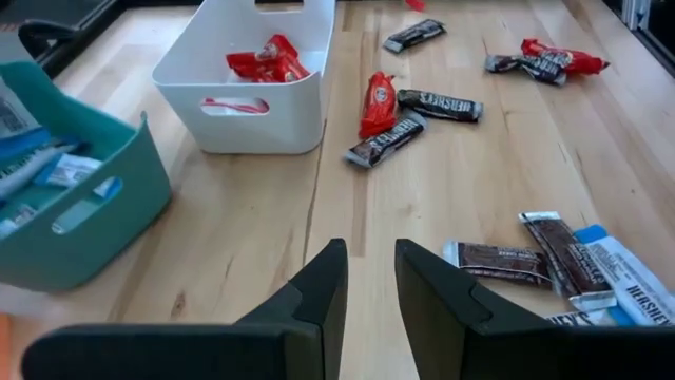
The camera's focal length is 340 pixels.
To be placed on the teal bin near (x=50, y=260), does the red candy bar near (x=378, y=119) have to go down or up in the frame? Down
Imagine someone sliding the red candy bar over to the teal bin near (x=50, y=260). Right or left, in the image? Left
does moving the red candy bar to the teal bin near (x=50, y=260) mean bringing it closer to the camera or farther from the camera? Closer
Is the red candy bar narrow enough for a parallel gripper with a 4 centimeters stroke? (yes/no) Yes
